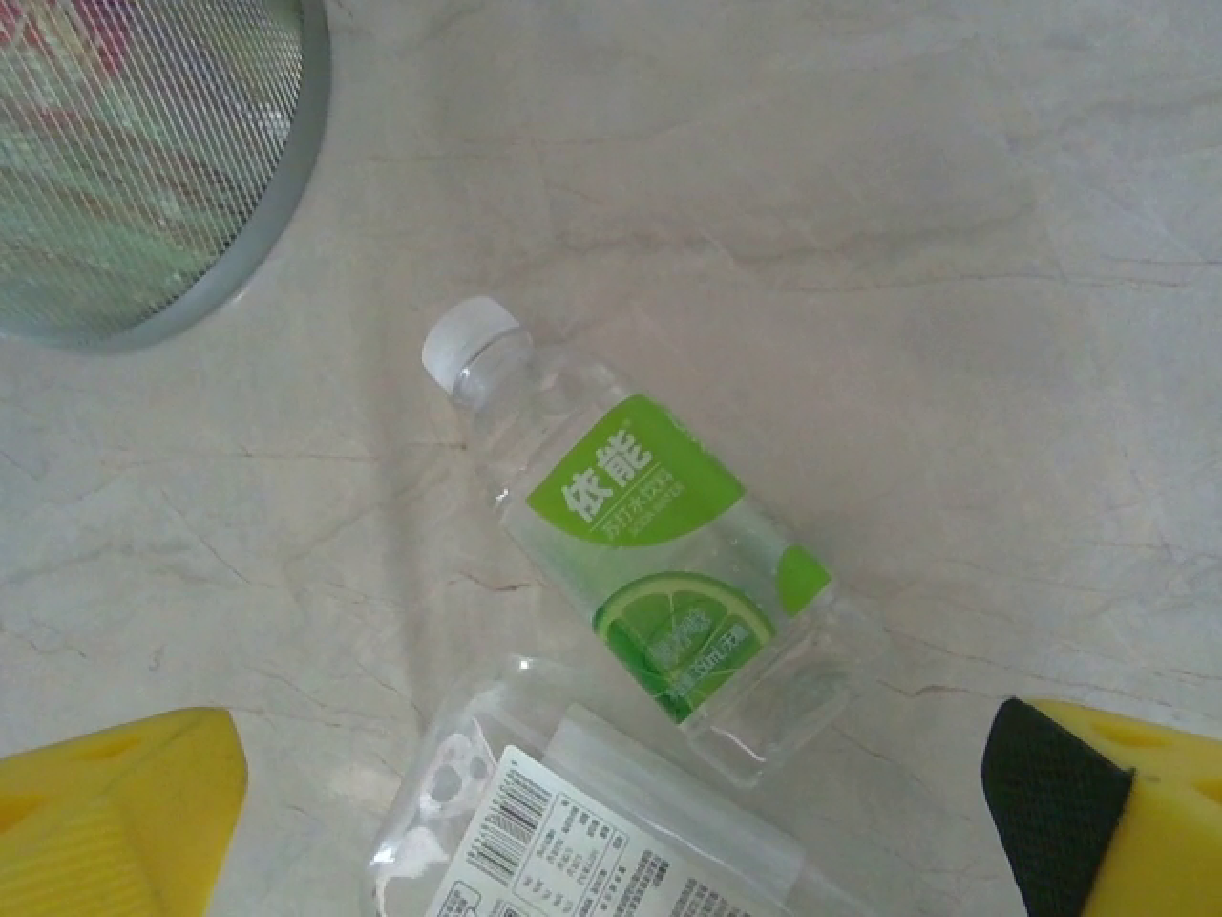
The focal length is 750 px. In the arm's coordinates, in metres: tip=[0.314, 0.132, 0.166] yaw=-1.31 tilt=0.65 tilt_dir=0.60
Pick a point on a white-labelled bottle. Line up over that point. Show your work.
White-labelled bottle: at (573, 851)
Going straight down, the gripper lands at: (710, 656)
Error right in the picture ~ -0.038 m
Error up in the picture ~ -0.052 m
Picture right, in the arm's axes = (cos(yaw), sin(yaw)) = (cos(-1.31), sin(-1.31)) = (0.258, -0.966)
Picture up, in the arm's axes = (-sin(yaw), cos(yaw)) = (0.966, 0.258)
Move = error right * picture right + error up * picture up = -0.038 * (0.258, -0.966) + (-0.052) * (0.966, 0.258) = (-0.060, 0.023) m
Goal = tip + move = (0.314, 0.132) + (-0.060, 0.023) = (0.254, 0.155) m
Distance to move = sqrt((-0.060)**2 + 0.023**2) = 0.064 m
Lined up before the move (within 0.02 m)? 0.064 >= 0.02, so no
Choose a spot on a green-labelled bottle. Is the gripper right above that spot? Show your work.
Green-labelled bottle: at (661, 574)
Going straight down, the gripper lands at: (710, 656)
Error right in the picture ~ -0.011 m
Error up in the picture ~ 0.021 m
Picture right, in the arm's axes = (cos(yaw), sin(yaw)) = (cos(-1.31), sin(-1.31)) = (0.258, -0.966)
Picture up, in the arm's axes = (-sin(yaw), cos(yaw)) = (0.966, 0.258)
Move = error right * picture right + error up * picture up = -0.011 * (0.258, -0.966) + 0.021 * (0.966, 0.258) = (0.017, 0.016) m
Goal = tip + move = (0.314, 0.132) + (0.017, 0.016) = (0.331, 0.148) m
Distance to move = sqrt(0.017**2 + 0.016**2) = 0.023 m
Lined up (within 0.02 m)? 0.023 >= 0.02, so no
